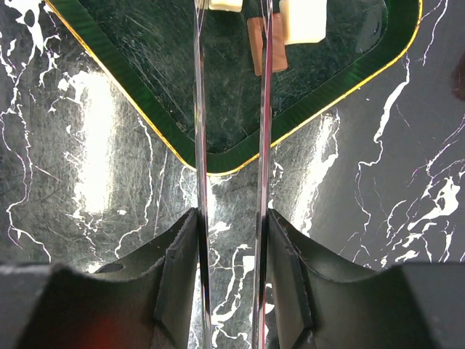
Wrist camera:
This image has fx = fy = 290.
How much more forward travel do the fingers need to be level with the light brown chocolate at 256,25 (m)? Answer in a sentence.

Ignoring sideways offset, the light brown chocolate at 256,25 is ahead of the fingertips along the approach axis by 0.100 m.

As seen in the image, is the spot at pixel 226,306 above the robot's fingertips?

No.

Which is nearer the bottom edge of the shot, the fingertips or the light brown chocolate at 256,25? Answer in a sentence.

The fingertips are closer to the bottom edge than the light brown chocolate at 256,25.

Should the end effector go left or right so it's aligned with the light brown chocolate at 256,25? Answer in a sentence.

In this image, the light brown chocolate at 256,25 sits on the gripper's right.

